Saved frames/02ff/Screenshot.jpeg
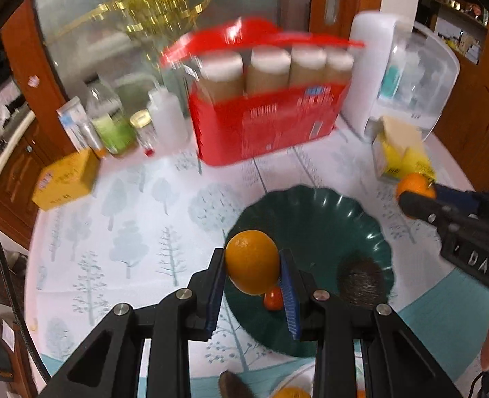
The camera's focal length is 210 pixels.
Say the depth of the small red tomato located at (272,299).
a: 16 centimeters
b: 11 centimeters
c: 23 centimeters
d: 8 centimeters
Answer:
c
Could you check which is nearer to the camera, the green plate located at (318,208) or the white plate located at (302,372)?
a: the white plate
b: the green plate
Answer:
a
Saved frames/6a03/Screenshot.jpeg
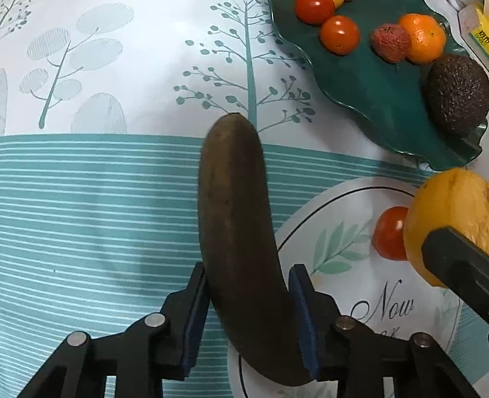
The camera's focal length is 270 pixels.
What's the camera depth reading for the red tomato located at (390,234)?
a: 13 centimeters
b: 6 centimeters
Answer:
a
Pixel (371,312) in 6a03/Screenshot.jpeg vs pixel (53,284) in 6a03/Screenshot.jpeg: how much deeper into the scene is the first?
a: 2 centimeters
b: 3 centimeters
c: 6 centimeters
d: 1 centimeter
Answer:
b
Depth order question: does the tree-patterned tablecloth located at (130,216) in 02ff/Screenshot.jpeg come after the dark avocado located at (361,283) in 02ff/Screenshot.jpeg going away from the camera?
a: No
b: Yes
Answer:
b
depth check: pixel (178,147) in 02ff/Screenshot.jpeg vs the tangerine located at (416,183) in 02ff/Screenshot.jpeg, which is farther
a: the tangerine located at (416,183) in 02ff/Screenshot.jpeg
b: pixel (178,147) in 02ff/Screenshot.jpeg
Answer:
b
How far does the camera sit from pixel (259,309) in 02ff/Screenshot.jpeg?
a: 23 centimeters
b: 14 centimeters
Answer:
a
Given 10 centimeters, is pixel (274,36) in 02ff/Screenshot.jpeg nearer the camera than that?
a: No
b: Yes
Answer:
a
